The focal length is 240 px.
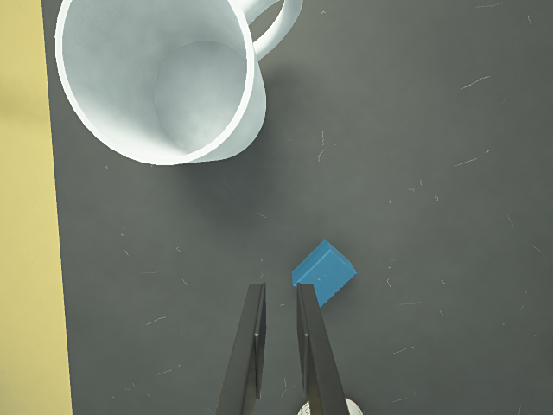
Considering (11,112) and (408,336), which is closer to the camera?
(408,336)

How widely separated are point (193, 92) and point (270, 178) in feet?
0.27

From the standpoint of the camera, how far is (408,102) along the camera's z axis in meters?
0.18

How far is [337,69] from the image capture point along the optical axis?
0.18 metres

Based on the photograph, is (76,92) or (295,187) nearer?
(76,92)

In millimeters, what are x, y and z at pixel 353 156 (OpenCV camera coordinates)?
(60, -40, 190)

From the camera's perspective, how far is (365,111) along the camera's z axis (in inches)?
7.21

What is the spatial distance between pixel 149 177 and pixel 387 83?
7.72 inches

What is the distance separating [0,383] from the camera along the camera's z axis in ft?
3.46

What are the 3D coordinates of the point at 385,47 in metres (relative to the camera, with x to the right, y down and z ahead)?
(0.077, -0.114, 0.174)

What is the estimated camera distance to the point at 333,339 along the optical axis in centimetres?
22.5

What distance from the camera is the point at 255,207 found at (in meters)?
0.20

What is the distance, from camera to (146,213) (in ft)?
0.67

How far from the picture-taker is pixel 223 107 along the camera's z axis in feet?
0.59

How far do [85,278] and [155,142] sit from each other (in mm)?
154

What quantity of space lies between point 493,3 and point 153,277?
330 millimetres

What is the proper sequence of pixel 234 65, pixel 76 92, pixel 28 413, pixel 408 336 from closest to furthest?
pixel 76 92, pixel 234 65, pixel 408 336, pixel 28 413

